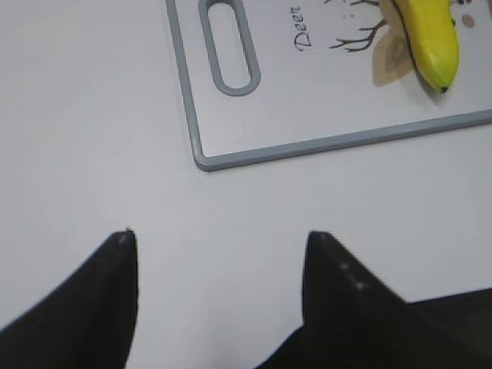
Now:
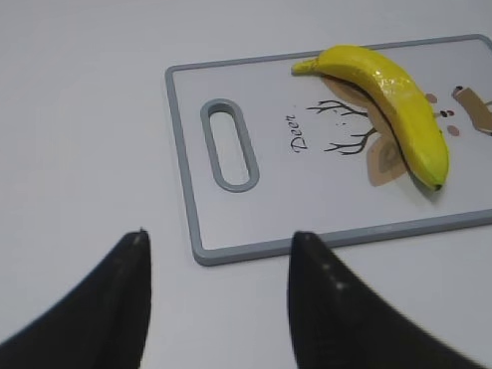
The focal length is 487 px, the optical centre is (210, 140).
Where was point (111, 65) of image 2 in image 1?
out of view
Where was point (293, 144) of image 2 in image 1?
[296, 41]
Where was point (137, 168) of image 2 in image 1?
[134, 70]
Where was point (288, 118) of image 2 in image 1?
[292, 10]
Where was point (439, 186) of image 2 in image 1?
[445, 88]
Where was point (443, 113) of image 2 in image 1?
[460, 0]
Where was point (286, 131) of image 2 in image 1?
[289, 26]
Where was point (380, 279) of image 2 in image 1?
[376, 182]
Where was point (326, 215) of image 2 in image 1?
[327, 118]
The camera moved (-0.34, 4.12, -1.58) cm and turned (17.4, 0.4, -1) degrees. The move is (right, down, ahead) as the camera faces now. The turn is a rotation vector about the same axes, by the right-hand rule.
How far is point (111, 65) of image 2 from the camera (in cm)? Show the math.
Match in image 1: out of view, so can't triangulate
Depth by eye ≈ 52.3 cm
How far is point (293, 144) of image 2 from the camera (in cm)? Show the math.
Match in image 1: (296, 41)
Lens distortion: small
Corrected for the turn = (296, 41) rotated by (-17.4, -0.4, 1) degrees = (292, 192)
Shift in y = 192 − 144 = 48 px
Pixels from centre = 192 − 140 = 52 px
Depth = (focal length × move down − pixels from centre × move ahead) ÷ shift = (487 × 4.12 − 52 × (-1.58)) ÷ 48 = (2006.44 − (-82.16)) ÷ 48 = 2088.6 ÷ 48 = 43.5 cm
